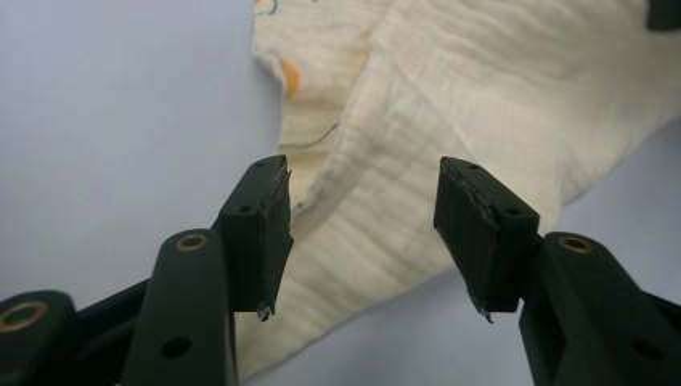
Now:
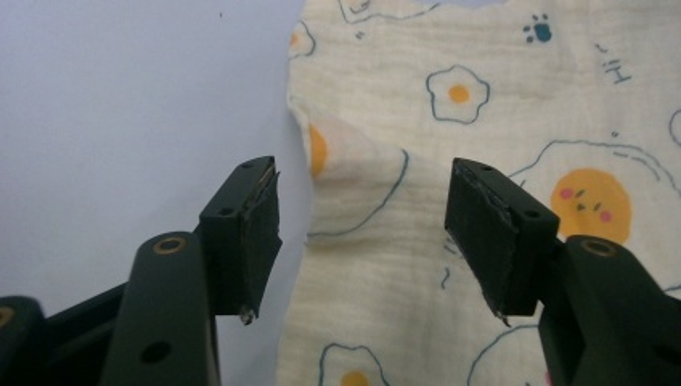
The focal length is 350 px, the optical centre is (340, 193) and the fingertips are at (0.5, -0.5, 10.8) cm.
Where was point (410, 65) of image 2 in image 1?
[357, 25]
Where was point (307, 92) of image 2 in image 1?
[271, 44]
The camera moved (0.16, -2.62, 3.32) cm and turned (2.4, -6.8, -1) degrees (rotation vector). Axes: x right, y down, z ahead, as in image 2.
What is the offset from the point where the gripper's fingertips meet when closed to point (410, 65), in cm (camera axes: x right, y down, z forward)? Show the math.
Same point in image 1: (357, 25)
Lens distortion: small
Corrected for the turn = (357, 25) rotated by (-2.4, 6.8, 1) degrees = (401, 41)
Disparity in y = 41 - 65 = -24 px
Pixels from centre = 41 - 193 = -152 px
Depth = (focal length * move down - pixels from centre * move ahead) / disparity = (350 * (-2.62) - (-152) * 3.32) / (-24) = (-917 - (-504.64)) / (-24) = -412.36 / (-24) = 17.2 cm
Right of the camera = (x - centre x) * depth / focal length = (410 - 340) * 17.2 / 350 = 3.4 cm
Down from the camera = (y - centre y) * depth / focal length = (65 - 193) * 17.2 / 350 = -6.3 cm
From the fingertips = (right, down, depth) - fingertips = (3.4, -6.3, 17.2) - (0.5, -0.5, 10.8) = (2.9, -5.8, 6.4) cm
Between the fingers? no
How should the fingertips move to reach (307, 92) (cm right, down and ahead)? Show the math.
Same point in image 1: (271, 44)
Lens distortion: small
Corrected for the turn = (271, 44) rotated by (-2.4, 6.8, 1) degrees = (317, 62)
Disparity in y = 62 - 92 = -30 px
Pixels from centre = 62 - 193 = -131 px
Depth = (focal length * move down - pixels from centre * move ahead) / disparity = (350 * (-2.62) - (-131) * 3.32) / (-30) = (-917 - (-434.92)) / (-30) = -482.08 / (-30) = 16.1 cm
Right of the camera = (x - centre x) * depth / focal length = (307 - 340) * 16.1 / 350 = -1.5 cm
Down from the camera = (y - centre y) * depth / focal length = (92 - 193) * 16.1 / 350 = -4.6 cm
From the fingertips = (right, down, depth) - fingertips = (-1.5, -4.6, 16.1) - (0.5, -0.5, 10.8) = (-2.0, -4.1, 5.3) cm
Between the fingers? no
